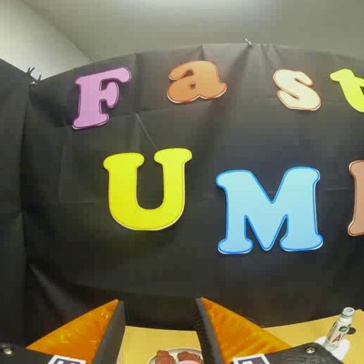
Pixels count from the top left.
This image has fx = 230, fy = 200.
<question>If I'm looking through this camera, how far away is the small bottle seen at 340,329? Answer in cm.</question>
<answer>44 cm</answer>
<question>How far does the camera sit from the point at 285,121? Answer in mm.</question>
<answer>757 mm</answer>
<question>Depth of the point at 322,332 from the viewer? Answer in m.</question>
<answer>0.58 m</answer>
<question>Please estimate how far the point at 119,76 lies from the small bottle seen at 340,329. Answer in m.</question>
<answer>1.36 m</answer>
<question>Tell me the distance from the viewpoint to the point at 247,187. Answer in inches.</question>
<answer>29 in</answer>
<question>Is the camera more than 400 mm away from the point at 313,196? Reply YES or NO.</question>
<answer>YES</answer>
